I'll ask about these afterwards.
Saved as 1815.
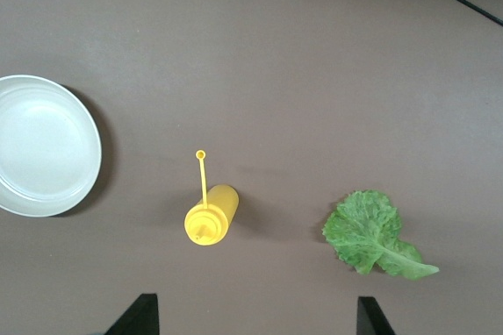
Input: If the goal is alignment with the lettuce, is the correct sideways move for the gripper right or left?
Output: Right
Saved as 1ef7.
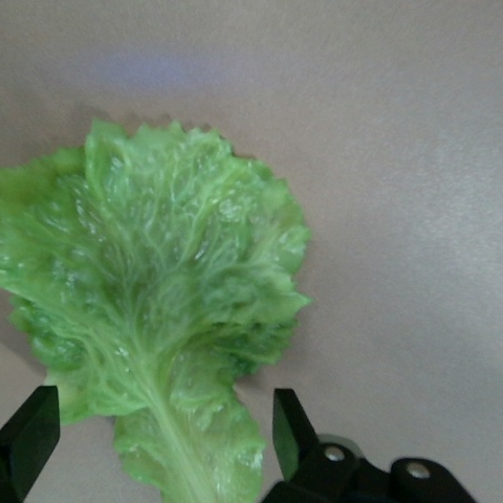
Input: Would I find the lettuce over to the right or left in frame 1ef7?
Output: Left
